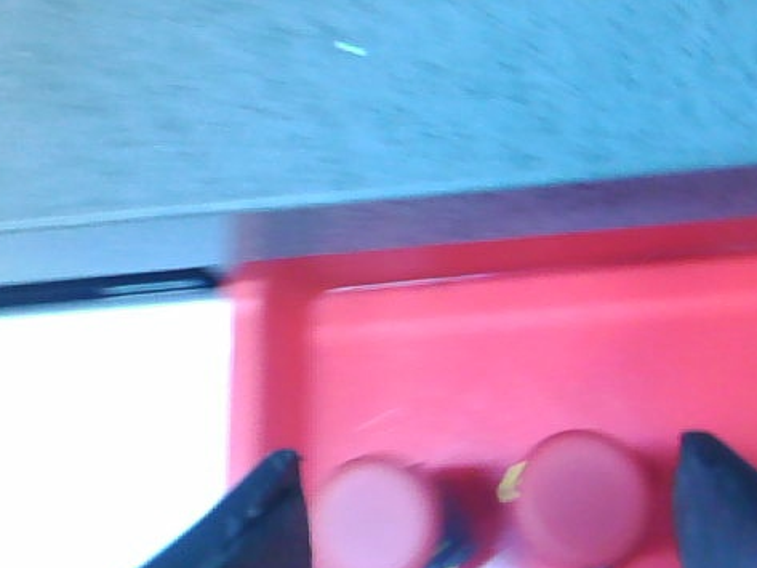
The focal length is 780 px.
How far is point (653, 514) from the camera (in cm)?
28.3
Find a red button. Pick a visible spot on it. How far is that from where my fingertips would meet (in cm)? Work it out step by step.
Where the fingertips would meet: pixel (496, 501), depth ≈ 11.7 cm
Red button: pixel (584, 485), depth ≈ 21.4 cm
Ahead = object depth − fingertip depth = 21.4 − 11.7 = 9.7 cm
Right of the fingertips ≈ 2.5 cm
Down from the fingertips ≈ 2.2 cm
Total distance = √(ahead² + right² + down²) = √(9.7² + 2.5² + 2.2²) = 10.3 cm
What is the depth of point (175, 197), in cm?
24.1
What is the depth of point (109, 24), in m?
0.267
